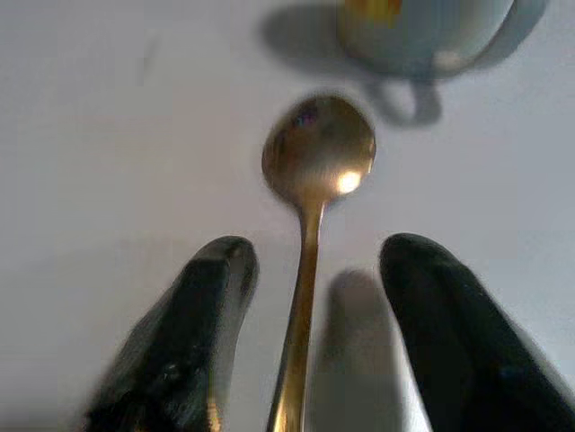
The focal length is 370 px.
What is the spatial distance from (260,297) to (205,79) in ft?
0.361

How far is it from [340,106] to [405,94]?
3.9cm

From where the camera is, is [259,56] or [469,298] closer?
[469,298]

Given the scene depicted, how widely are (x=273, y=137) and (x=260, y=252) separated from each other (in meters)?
0.051

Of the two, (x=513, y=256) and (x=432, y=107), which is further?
(x=432, y=107)

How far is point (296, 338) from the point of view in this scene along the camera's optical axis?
103mm

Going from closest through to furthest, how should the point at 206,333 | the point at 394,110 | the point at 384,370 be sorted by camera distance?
the point at 206,333 → the point at 384,370 → the point at 394,110

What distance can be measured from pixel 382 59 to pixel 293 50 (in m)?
0.045

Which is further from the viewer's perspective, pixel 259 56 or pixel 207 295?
pixel 259 56

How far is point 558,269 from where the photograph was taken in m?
0.126

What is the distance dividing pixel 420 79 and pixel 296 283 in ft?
0.415

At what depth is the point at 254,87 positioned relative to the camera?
165 millimetres

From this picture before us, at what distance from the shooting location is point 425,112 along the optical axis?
167mm

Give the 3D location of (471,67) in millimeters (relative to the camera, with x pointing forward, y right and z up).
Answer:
(186, 92, 75)

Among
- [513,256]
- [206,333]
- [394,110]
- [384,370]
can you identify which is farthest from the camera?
[394,110]

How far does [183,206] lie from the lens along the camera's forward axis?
0.424ft

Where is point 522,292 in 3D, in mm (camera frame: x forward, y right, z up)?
(120, 77, -25)

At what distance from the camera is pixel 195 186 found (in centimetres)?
13.4

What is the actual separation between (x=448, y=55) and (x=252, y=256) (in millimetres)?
135

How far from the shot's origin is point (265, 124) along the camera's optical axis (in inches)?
5.87

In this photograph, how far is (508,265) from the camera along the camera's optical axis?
12.6 cm

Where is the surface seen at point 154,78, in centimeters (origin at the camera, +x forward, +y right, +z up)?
(17.0, -6.3, 6.4)

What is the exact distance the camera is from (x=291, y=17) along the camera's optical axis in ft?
0.669
